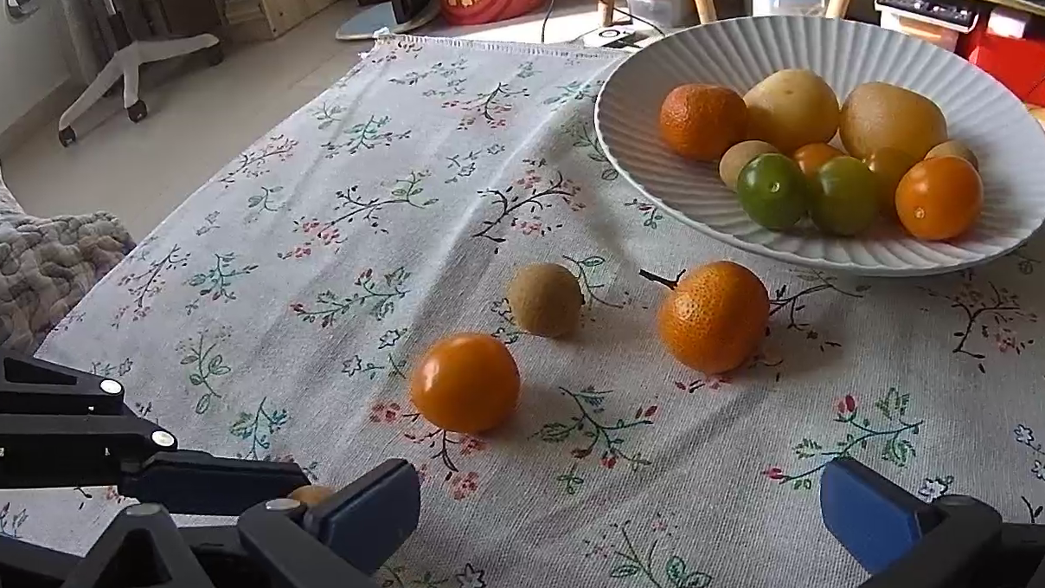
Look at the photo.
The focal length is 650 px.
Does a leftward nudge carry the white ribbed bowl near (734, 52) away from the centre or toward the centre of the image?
toward the centre
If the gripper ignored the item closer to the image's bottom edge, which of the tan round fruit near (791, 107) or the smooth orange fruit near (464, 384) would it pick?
the tan round fruit
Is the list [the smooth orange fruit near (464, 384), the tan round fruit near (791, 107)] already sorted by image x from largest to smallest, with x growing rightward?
no
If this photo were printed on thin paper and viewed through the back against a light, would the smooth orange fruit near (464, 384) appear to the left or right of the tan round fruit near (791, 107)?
right
